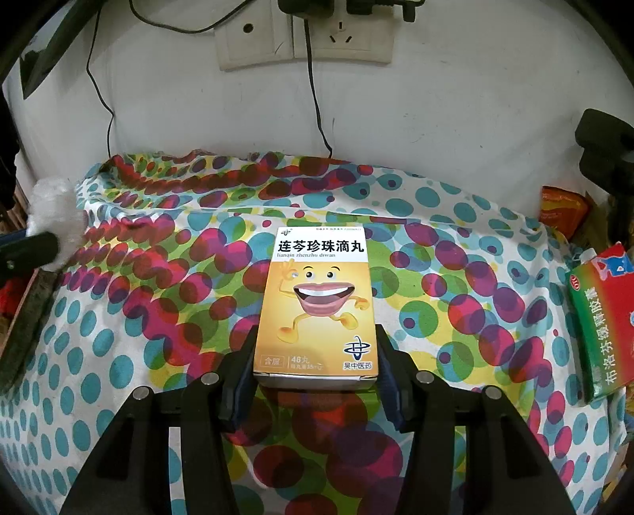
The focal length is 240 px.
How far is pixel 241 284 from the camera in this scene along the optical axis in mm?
151

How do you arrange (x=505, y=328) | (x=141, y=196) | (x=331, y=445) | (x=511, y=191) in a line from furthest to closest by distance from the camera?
(x=141, y=196), (x=511, y=191), (x=505, y=328), (x=331, y=445)

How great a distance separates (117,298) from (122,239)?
3.19 inches

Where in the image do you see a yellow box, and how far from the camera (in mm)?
(317, 305), 106 mm

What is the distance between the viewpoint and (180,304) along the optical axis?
0.143m

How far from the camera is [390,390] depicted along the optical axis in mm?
77

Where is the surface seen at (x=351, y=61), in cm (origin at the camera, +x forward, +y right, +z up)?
(15.1, 3.0, 17.8)

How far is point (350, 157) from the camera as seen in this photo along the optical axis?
0.755 feet

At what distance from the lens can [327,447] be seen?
91 mm

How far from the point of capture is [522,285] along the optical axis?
13.9 centimetres

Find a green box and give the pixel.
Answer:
(598, 329)

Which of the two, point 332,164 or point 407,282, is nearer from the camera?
point 407,282

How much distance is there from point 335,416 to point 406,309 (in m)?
0.073

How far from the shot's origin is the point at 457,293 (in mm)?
140

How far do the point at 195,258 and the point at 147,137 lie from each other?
277 mm

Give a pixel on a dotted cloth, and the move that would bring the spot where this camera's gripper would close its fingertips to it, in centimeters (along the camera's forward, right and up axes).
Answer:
[456, 277], offset (1.8, 9.4, 3.0)

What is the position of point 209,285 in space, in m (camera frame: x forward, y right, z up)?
(0.151, -0.071, -0.011)

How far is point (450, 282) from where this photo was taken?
0.477 feet

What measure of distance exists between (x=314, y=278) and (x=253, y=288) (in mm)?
52
